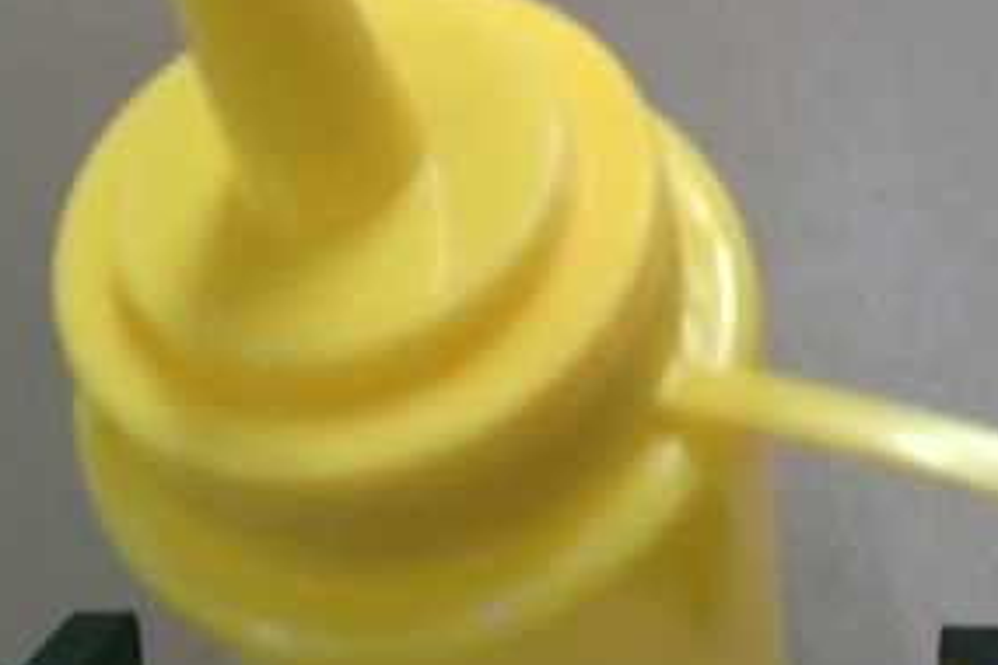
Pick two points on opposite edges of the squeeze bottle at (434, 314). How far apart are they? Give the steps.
Real span: about 4.1 cm
Edge pixels: (176, 607), (633, 91)
Apparent span = sqrt((633 - 176)^2 + (607 - 91)^2) = 689 px
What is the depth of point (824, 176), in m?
0.260
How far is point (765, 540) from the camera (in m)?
0.110
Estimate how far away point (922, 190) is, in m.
0.256
